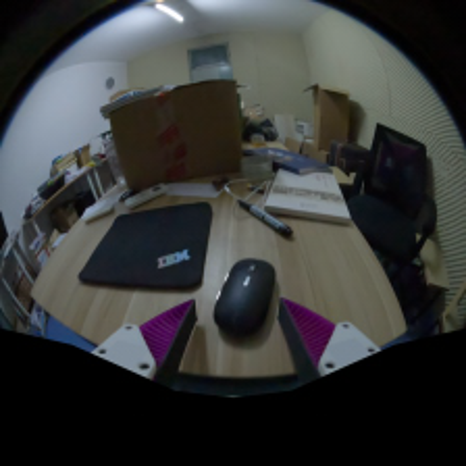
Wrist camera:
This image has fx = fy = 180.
Is a small leftward camera yaw a good way to centre the book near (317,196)? -> no
Would a person facing the camera need to reach to their right to get the book? -> no
If depth is the z coordinate along the optical axis, pointing away from the lens, is the depth of the book higher than that of the dark grey mouse? -> yes
If y counts upward from the bottom of the image, does max(y of the dark grey mouse, y of the book) equal the y of the dark grey mouse? -> no
If this photo were flipped upside down, would the book appear below the dark grey mouse? -> yes
